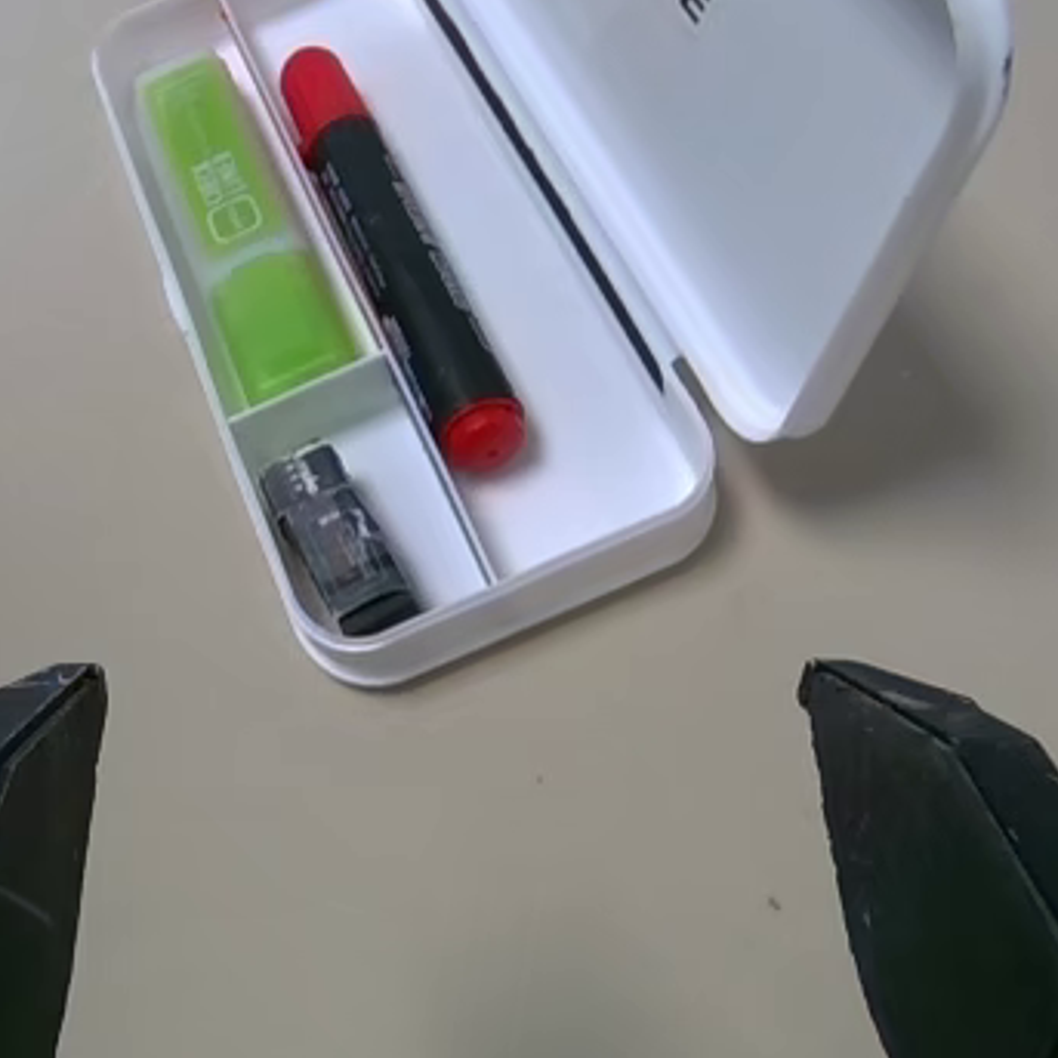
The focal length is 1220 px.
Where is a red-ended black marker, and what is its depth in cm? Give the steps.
Pixel: (458, 384)
Edges: (362, 278), (437, 240)
Apparent span = √((437 − 362)² + (278 − 240)²) = 84 px
Real span ≈ 1.8 cm
Depth = focal length × real span / apparent span = 1220 × 1.8 / 84 = 26.1 cm
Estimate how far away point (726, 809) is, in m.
0.208
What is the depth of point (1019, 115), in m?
0.253
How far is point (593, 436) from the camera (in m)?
0.239
